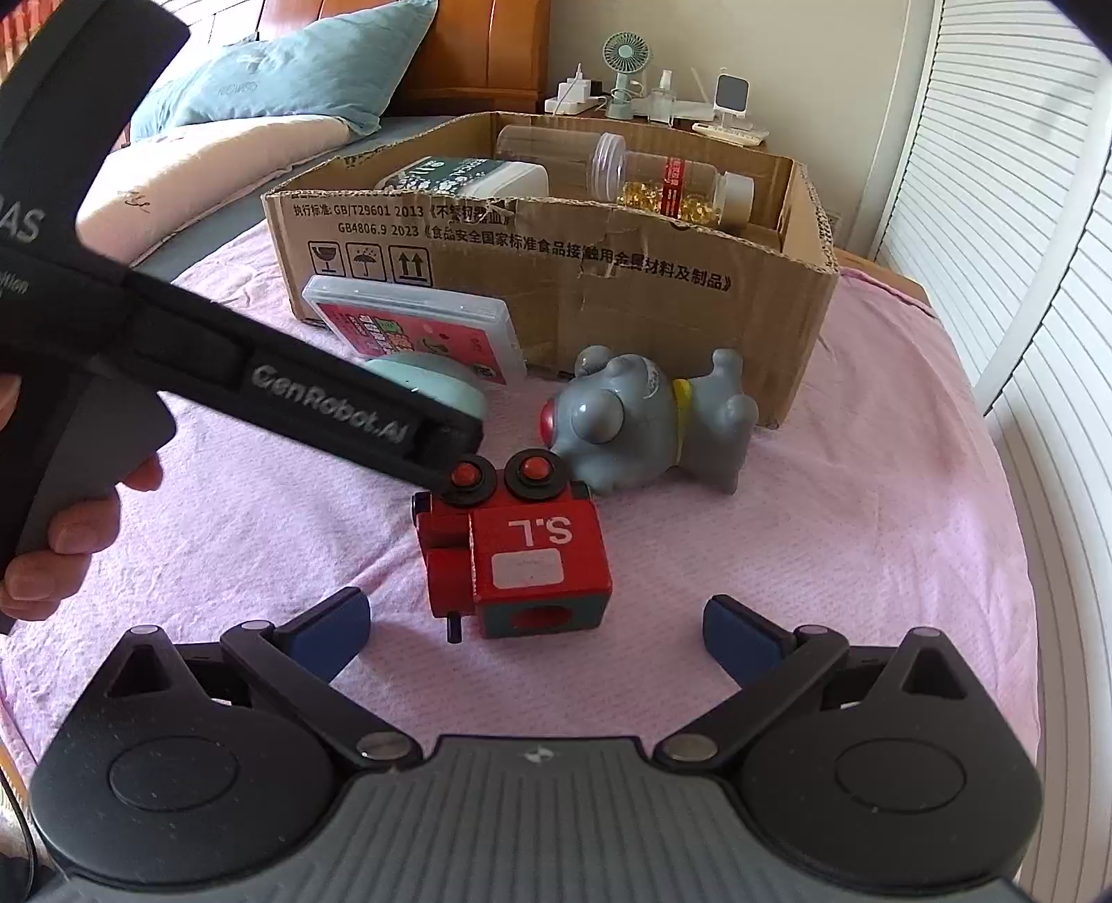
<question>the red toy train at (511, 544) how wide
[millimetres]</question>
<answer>50 mm</answer>
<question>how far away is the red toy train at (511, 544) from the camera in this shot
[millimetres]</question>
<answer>137 mm</answer>
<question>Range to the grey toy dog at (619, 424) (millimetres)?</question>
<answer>161 mm</answer>
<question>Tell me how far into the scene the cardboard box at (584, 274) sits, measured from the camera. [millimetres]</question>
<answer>179 mm</answer>
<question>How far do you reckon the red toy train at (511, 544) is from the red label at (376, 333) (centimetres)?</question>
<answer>11.9 cm</answer>
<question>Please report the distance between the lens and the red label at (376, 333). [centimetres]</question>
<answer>20.3 cm</answer>
